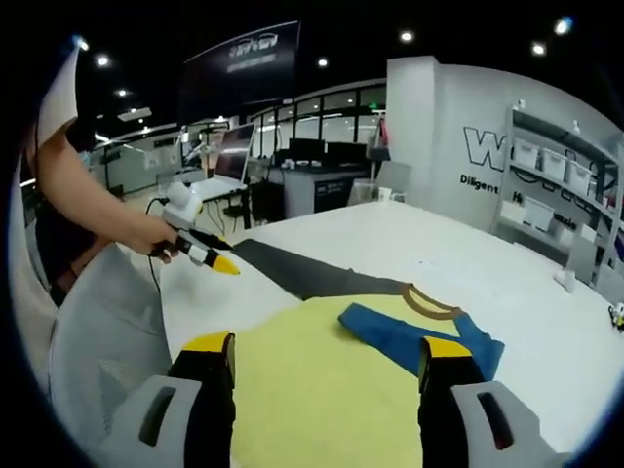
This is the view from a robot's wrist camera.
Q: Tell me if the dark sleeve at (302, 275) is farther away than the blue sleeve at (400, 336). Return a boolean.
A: true
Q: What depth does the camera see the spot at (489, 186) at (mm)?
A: 1826 mm, roughly.
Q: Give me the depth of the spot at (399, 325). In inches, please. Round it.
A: 12 in.
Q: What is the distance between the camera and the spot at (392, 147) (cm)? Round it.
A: The spot at (392, 147) sits about 242 cm away.
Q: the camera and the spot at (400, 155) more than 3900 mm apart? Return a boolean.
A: false
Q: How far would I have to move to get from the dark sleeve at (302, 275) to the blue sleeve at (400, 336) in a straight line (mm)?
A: Roughly 246 mm.
